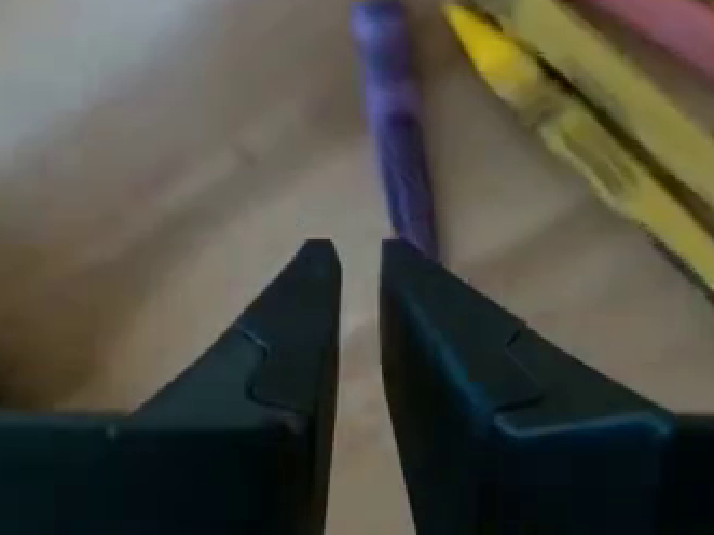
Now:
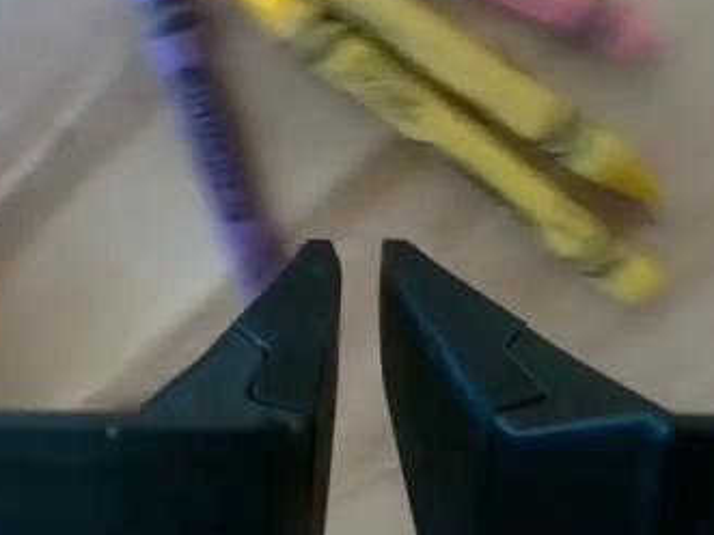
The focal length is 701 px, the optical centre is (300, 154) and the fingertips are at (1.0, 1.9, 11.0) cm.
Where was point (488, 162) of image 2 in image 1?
[687, 243]
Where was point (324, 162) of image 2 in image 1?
[513, 217]
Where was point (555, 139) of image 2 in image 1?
out of view
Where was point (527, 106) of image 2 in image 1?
out of view
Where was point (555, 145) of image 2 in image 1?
out of view
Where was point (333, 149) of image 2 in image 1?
[525, 206]
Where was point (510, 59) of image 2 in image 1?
out of view
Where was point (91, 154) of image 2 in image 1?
[278, 175]
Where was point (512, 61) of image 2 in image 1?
out of view
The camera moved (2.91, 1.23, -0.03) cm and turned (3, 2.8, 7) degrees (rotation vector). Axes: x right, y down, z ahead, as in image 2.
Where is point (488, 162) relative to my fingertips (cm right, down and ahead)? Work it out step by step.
Same point in image 1: (687, 243)
Lens distortion: small
With the camera's turn undone = (687, 243) rotated by (-3, -2.8, -7) degrees = (656, 233)
Disparity in x = 656 - 488 = 168 px
Pixels from centre = 656 - 300 = 356 px
Depth = (focal length * move right - pixels from centre * move ahead) / disparity = (701 * 2.91 - 356 * (-0.03)) / 168 = (2039.91 - (-10.68)) / 168 = 2050.59 / 168 = 12.2 cm
Right of the camera = (x - centre x) * depth / focal length = (488 - 300) * 12.2 / 701 = 3.3 cm
Down from the camera = (y - centre y) * depth / focal length = (162 - 154) * 12.2 / 701 = 0.1 cm
From the fingertips = (right, down, depth) - fingertips = (3.3, 0.1, 12.2) - (1.0, 1.9, 11.0) = (2.3, -1.8, 1.2) cm
Would closing now pinch that exact spot? no
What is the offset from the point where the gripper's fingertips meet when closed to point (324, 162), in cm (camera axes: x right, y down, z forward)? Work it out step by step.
Same point in image 1: (513, 217)
Lens distortion: small
With the camera's turn undone = (513, 217) rotated by (-3, -2.8, -7) degrees = (485, 229)
Disparity in x = 485 - 324 = 161 px
Pixels from centre = 485 - 300 = 185 px
Depth = (focal length * move right - pixels from centre * move ahead) / disparity = (701 * 2.91 - 185 * (-0.03)) / 161 = (2039.91 - (-5.55)) / 161 = 2045.46 / 161 = 12.7 cm
Right of the camera = (x - centre x) * depth / focal length = (324 - 300) * 12.7 / 701 = 0.4 cm
Down from the camera = (y - centre y) * depth / focal length = (162 - 154) * 12.7 / 701 = 0.1 cm
From the fingertips = (right, down, depth) - fingertips = (0.4, 0.1, 12.7) - (1.0, 1.9, 11.0) = (-0.6, -1.8, 1.7) cm
Would closing now pinch that exact spot? no
